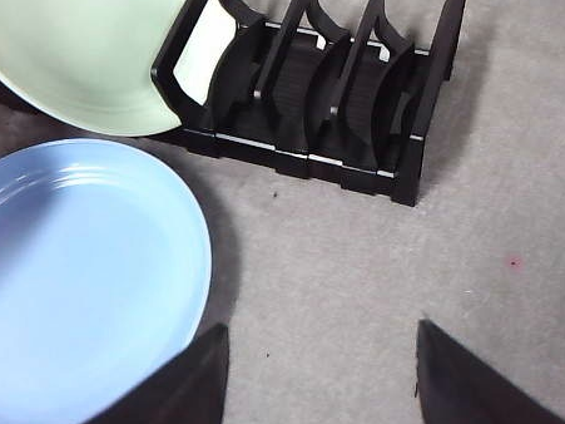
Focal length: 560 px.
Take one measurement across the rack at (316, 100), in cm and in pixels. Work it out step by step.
Actual size ≈ 17.0 cm
Opposite edges: (171, 29), (437, 95)
Size in pixels = √((437 - 171)² + (95 - 29)²) = 274 px
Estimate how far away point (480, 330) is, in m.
0.330
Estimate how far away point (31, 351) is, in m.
0.341
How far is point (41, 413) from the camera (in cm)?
32.2
